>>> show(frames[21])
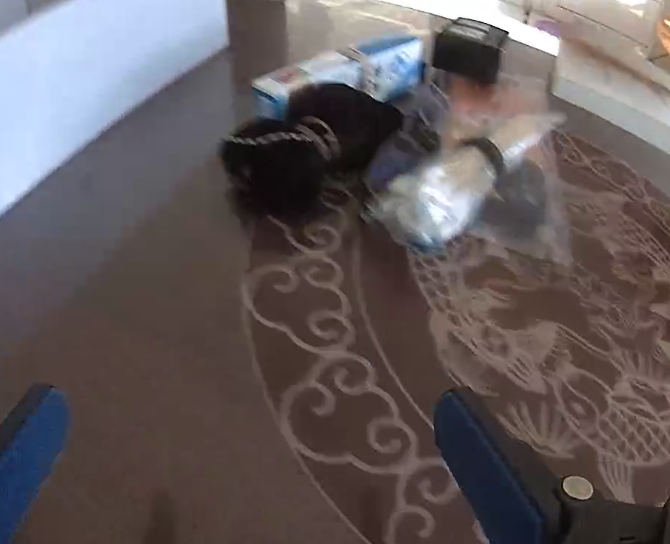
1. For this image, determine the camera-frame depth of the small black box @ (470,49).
30.7 cm
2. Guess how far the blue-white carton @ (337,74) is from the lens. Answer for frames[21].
24.0 cm
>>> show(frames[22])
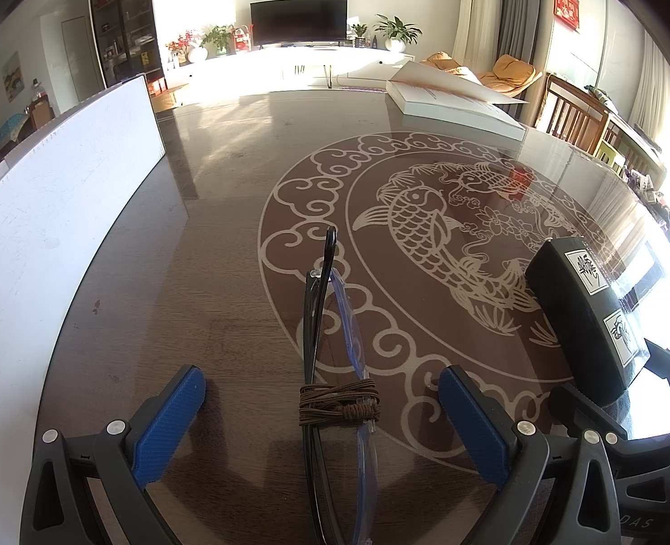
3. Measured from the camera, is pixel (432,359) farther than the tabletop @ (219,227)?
no
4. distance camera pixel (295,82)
209.2 cm
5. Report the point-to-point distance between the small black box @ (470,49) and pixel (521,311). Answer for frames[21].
21.5 cm
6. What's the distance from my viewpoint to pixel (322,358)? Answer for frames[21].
17.3 cm
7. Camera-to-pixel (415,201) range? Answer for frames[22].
19.1 cm
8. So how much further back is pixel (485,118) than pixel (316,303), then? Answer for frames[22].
18.5 cm
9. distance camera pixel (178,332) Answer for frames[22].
11.9 cm
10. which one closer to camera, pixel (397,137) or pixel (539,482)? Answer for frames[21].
pixel (539,482)
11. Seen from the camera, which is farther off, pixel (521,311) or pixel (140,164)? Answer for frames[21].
pixel (140,164)
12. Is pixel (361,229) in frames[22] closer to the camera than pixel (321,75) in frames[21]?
yes
